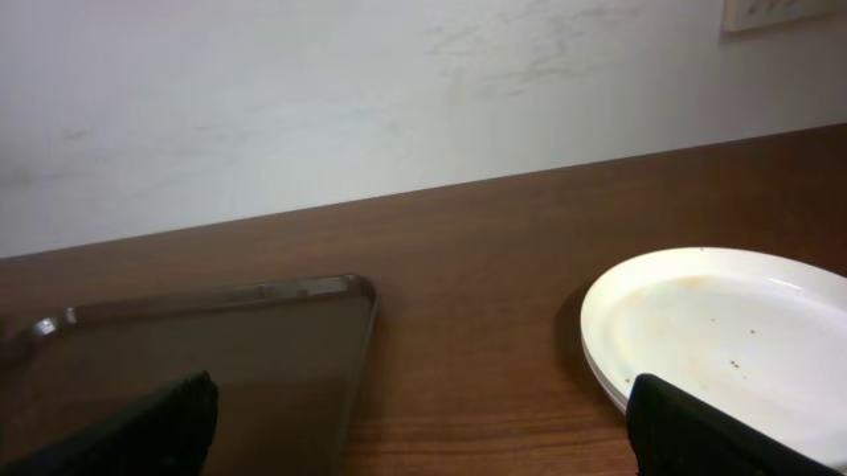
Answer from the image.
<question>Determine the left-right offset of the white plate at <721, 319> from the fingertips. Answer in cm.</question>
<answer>right 21.4</answer>
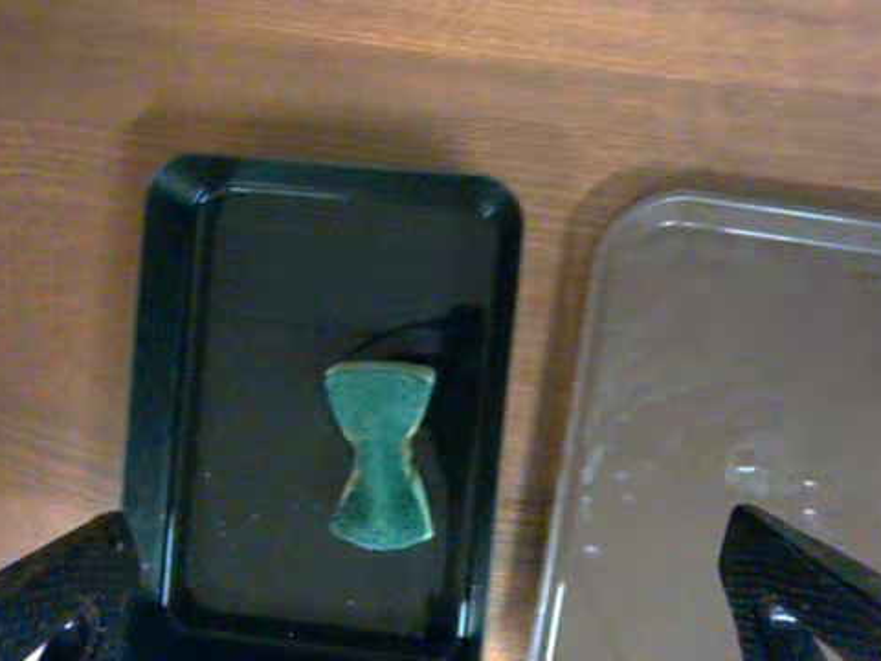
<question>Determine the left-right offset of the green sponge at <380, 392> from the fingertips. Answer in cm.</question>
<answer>left 2.6</answer>
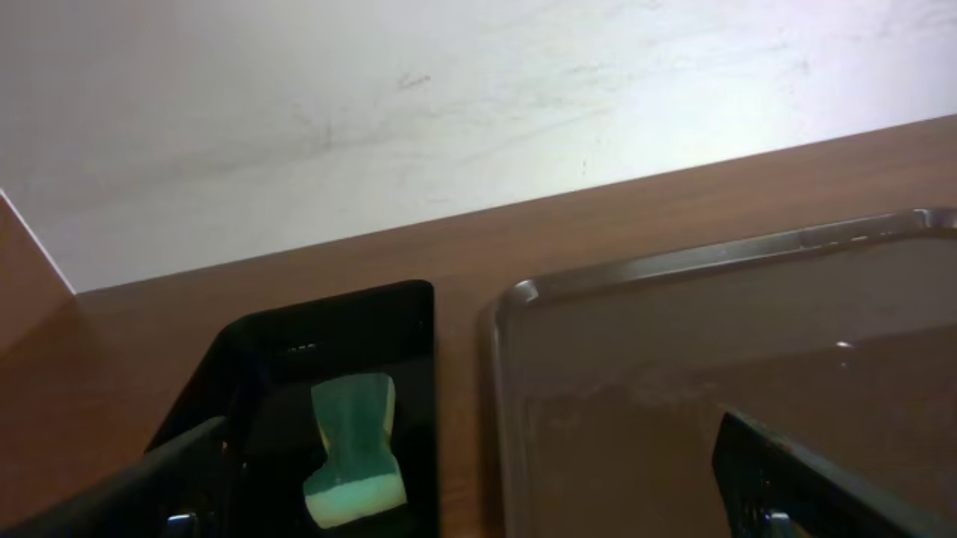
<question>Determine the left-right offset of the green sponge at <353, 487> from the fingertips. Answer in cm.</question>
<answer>left 6.8</answer>
